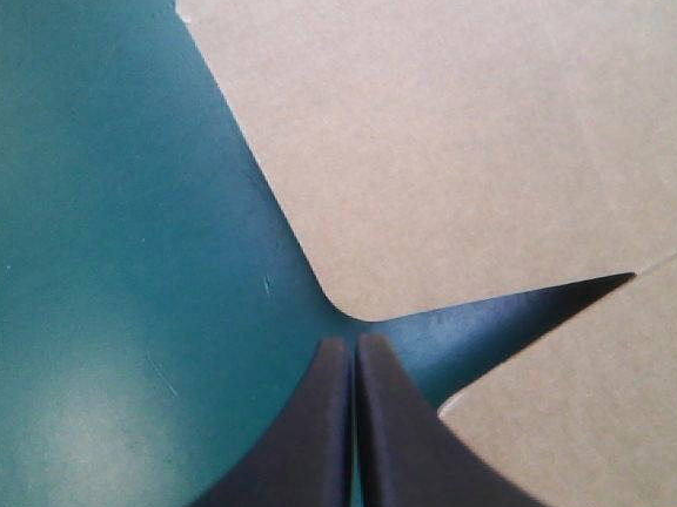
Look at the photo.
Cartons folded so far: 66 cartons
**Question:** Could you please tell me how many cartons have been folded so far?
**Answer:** So far, 66 cartons have been folded.

**Question:** Tell me how far into the scene the spot at pixel (176,90) sits, measured from the camera. Spell it out.
**Answer:** twenty-four centimetres

**Question:** Is the brown board @ (469,127) nearer than 10 centimetres to the camera or not? (Y/N)
**Answer:** N

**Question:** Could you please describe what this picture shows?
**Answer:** The picture shows flat brown cardboard with a rounded corner and an angled gap, lying on a dark teal surface, with dark gripper fingers at the bottom edge.

**Question:** Depth check: which is nearer the camera, the spot at pixel (583,86) or the spot at pixel (346,385)?
**Answer:** the spot at pixel (346,385)

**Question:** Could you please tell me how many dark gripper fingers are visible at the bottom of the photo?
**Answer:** There are two dark gripper fingers visible.

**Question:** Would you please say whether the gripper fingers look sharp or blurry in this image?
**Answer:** The gripper fingers look blurry.

